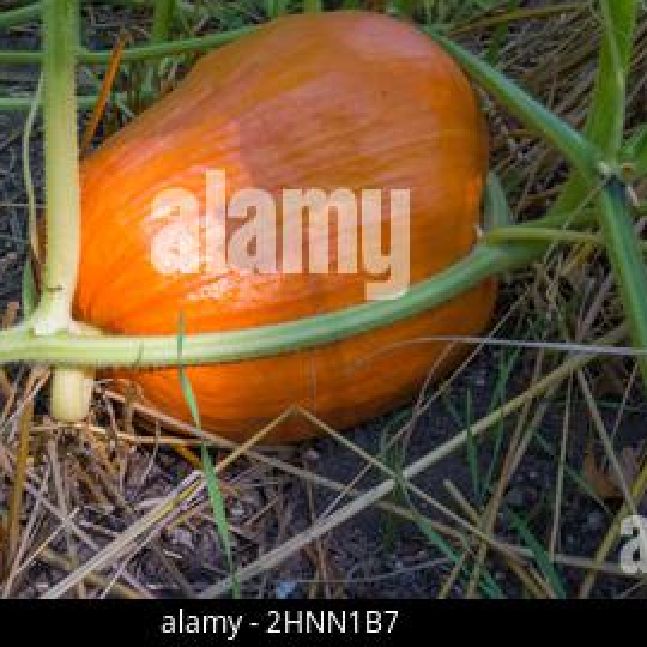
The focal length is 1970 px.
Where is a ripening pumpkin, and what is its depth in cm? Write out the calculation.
Position in the image: (276, 147)
Edges: (152, 401), (425, 37)
Size in the image = √((425 - 152)² + (401 - 37)²) = 455 px
Physical size ≈ 27.6 cm
Depth = focal length × physical size / size in the image = 1970 × 27.6 / 455 = 119.5 cm
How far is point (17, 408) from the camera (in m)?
1.19
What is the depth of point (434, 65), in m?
1.24
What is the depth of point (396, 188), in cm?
119.3
